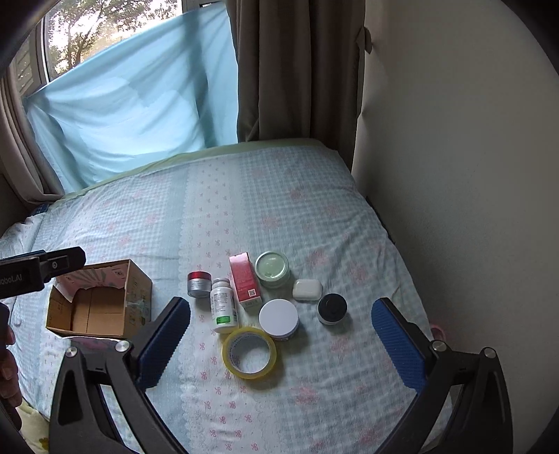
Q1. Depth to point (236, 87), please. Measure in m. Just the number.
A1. 0.765

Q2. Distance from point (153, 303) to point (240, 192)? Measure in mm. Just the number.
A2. 383

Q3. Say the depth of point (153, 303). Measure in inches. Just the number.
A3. 16.4

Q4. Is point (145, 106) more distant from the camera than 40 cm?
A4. yes

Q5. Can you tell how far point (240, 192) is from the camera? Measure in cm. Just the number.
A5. 60.5

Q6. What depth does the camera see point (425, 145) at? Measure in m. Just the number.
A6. 0.448

